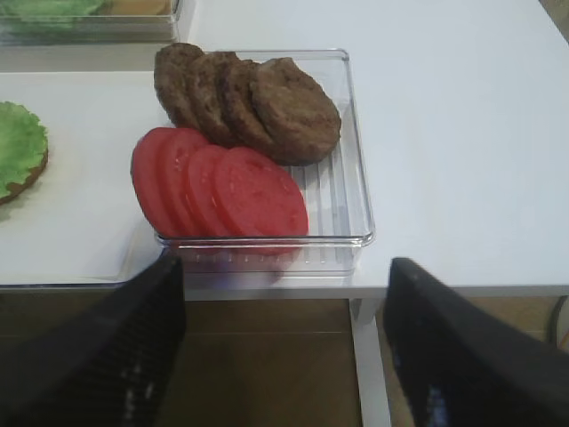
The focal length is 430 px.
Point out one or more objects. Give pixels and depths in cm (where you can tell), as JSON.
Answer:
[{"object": "clear box", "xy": [351, 196]}, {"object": "tomato slices", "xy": [223, 191], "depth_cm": 27.3}]

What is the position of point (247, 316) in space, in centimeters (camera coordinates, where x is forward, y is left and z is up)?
(117.6, 10.7, -31.4)

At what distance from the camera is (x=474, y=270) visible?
0.30m

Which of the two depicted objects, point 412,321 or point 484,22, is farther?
point 484,22

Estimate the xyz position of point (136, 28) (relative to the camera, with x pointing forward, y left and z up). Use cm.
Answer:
(41.4, 14.3, 16.2)

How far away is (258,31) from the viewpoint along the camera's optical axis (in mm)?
475

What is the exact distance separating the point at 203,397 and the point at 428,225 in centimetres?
91.3

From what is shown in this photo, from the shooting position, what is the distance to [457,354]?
7.7 cm

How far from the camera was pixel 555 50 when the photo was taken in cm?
46.1

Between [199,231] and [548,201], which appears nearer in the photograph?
[199,231]

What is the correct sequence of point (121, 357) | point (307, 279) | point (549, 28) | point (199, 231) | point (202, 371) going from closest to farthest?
point (121, 357), point (199, 231), point (307, 279), point (549, 28), point (202, 371)

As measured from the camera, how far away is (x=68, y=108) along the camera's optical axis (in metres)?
0.40

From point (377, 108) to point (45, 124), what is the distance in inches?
11.62

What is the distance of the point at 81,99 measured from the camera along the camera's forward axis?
402 mm

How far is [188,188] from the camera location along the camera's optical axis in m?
0.26

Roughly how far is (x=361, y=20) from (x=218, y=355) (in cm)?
90.1

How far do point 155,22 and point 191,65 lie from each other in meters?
0.12

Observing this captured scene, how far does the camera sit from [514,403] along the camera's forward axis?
58mm
